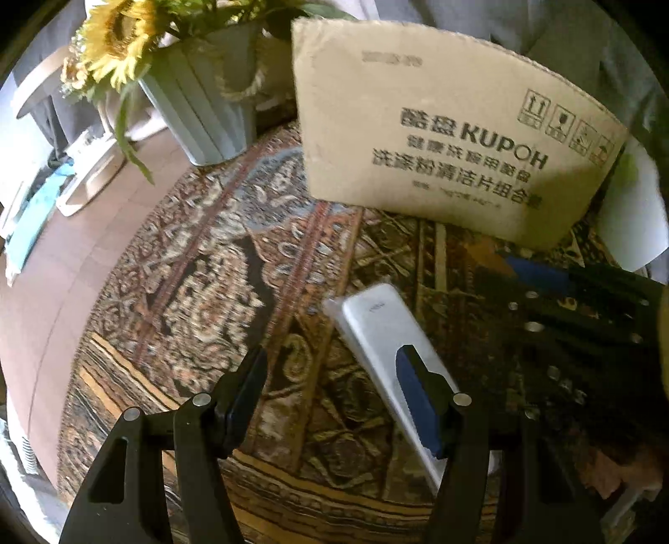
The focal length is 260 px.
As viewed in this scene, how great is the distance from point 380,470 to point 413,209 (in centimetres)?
18.2

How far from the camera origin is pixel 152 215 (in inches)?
8.83

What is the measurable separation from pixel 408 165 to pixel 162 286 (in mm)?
208

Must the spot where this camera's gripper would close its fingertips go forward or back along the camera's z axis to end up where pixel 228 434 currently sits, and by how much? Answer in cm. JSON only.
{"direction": "back", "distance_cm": 6.5}

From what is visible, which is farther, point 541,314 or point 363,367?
point 363,367

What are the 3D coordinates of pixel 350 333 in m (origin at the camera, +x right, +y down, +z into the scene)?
(0.011, 0.029, 0.147)

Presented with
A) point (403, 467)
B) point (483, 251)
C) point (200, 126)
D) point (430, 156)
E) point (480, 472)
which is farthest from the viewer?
point (200, 126)

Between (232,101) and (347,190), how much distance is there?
0.526 ft

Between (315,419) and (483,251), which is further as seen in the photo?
(483,251)

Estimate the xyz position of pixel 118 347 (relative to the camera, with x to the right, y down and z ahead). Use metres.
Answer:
(-0.172, 0.051, 0.149)

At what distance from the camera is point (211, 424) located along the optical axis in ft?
0.219

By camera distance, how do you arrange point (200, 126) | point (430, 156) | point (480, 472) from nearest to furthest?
point (480, 472) → point (430, 156) → point (200, 126)

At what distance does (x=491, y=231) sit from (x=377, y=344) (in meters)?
0.139

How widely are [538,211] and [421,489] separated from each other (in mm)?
207

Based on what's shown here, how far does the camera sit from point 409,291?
16.8cm

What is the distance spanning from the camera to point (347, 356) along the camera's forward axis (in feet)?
0.483

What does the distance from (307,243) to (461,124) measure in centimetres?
13.7

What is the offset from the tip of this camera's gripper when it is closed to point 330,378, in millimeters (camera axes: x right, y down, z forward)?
(0, 19, 11)

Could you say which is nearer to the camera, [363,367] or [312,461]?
[312,461]

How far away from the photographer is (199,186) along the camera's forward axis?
9.45 inches

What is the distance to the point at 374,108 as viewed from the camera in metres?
0.125

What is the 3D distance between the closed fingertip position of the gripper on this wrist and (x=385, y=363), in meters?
0.031

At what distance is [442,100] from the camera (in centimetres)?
10.7

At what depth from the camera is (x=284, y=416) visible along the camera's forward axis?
0.426 ft

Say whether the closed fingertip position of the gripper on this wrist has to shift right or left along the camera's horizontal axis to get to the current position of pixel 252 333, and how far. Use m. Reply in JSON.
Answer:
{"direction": "left", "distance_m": 0.050}

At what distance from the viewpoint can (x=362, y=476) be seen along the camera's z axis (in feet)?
0.362

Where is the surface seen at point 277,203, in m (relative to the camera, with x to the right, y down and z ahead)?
(-0.048, -0.071, 0.216)
